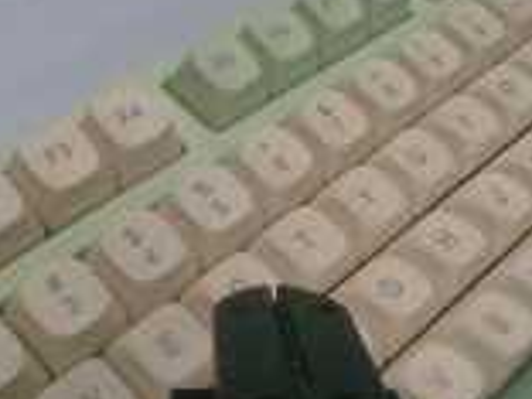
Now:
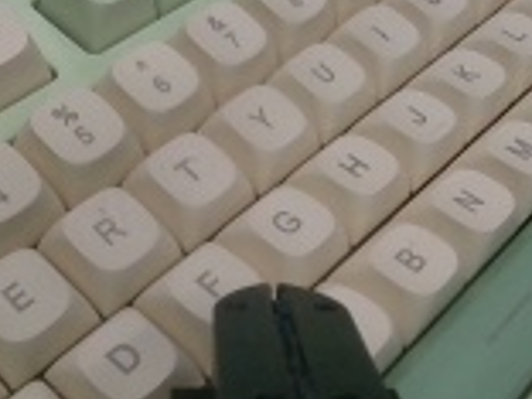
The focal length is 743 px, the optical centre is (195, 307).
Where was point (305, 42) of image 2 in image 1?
[398, 127]
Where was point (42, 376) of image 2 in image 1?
out of view
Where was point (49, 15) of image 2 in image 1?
[178, 96]
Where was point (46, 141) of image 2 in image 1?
[187, 211]
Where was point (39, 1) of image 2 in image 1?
[168, 83]
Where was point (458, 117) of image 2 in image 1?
out of view
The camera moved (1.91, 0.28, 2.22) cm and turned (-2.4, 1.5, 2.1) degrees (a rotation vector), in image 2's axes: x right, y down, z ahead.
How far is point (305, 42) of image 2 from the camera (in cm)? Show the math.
Same point in image 1: (398, 127)
Lens distortion: small
Without the rotation = (398, 127) rotated by (2.4, -1.5, -2.1) degrees = (372, 88)
Parallax in x = 372 − 305 = 67 px
Pixels from centre = 372 − 195 = 177 px
Depth = (focal length × move right − pixels from centre × move ahead) / parallax = (743 × 1.91 − 177 × 2.22) / 67 = (1419.13 − 392.94) / 67 = 1026.19 / 67 = 15.3 cm
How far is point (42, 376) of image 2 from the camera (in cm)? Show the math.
Same point in image 1: out of view, so can't triangulate
Depth by eye ≈ 11.3 cm
